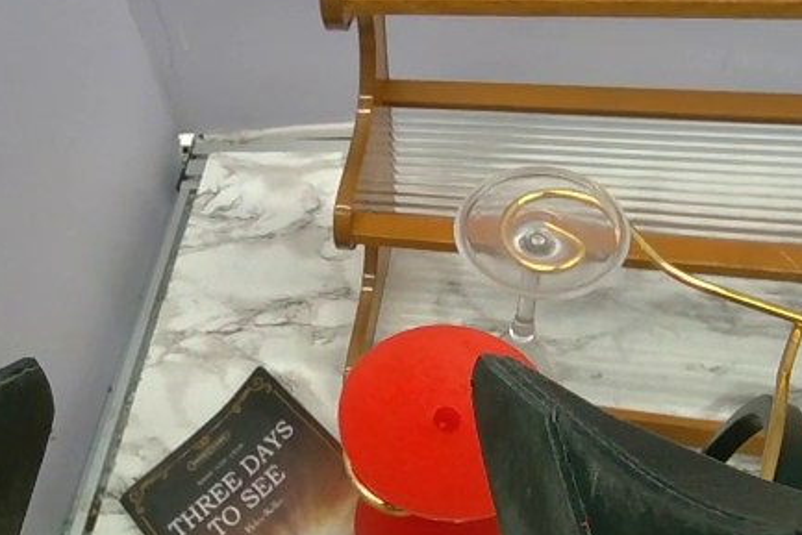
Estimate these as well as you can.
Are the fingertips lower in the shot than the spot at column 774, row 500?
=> No
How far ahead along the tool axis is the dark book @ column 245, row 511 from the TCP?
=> 12.1 centimetres
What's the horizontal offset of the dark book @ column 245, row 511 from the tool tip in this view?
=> Left by 2.7 centimetres
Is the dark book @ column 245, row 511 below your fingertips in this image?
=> Yes
